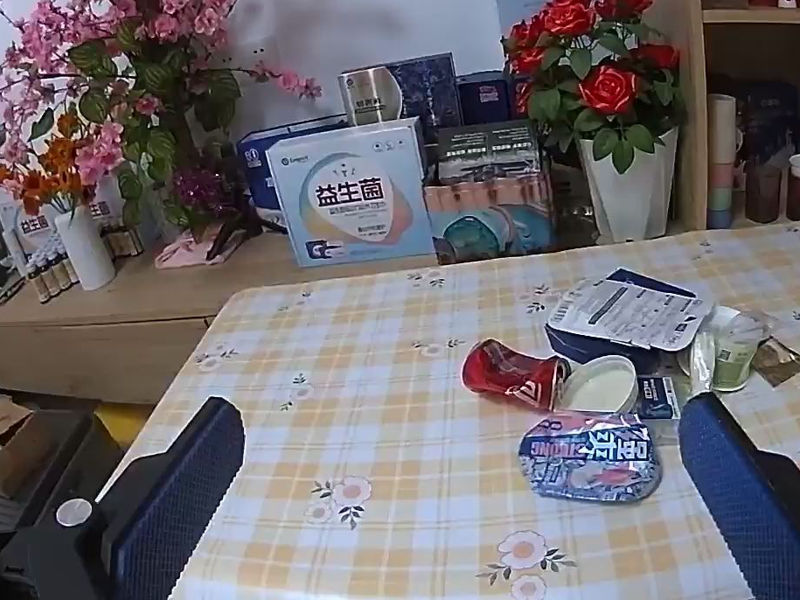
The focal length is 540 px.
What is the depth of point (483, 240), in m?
0.866
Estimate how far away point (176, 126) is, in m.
1.041
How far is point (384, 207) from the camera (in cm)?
93.5
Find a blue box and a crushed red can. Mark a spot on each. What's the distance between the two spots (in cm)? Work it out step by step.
Blue box: pixel (351, 193), depth ≈ 92.7 cm
Crushed red can: pixel (496, 371), depth ≈ 54.1 cm
Difference across the image ≈ 31.3 cm
Depth difference = 92.7 - 54.1 = 38.6 cm
Total distance = sqrt(difference across the image^2 + depth difference^2) = sqrt(31.3^2 + 38.6^2) = 49.7 cm
